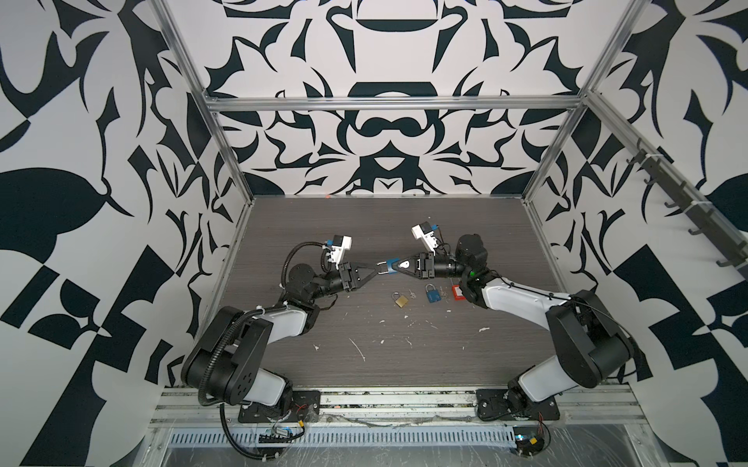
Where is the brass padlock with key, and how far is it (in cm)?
(400, 300), 94.7 cm
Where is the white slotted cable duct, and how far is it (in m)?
(177, 438), 0.715 m
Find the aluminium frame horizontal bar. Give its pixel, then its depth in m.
(397, 103), 0.957 m
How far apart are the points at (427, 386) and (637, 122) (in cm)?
89.1
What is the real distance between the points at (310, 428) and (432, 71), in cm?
103.8
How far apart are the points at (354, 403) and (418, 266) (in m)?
0.396
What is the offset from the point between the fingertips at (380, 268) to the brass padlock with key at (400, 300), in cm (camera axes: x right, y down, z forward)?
6.8, 13.0, 19.0
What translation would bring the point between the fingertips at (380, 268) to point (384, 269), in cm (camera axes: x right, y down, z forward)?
1.0, 0.2, -0.2
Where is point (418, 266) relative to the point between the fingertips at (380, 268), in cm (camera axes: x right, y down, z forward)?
9.5, -0.7, -2.0
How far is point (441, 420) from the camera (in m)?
0.737
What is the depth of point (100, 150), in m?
0.603
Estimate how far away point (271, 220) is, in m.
1.209
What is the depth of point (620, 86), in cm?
82.3
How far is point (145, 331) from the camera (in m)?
0.720
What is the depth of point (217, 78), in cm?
90.3
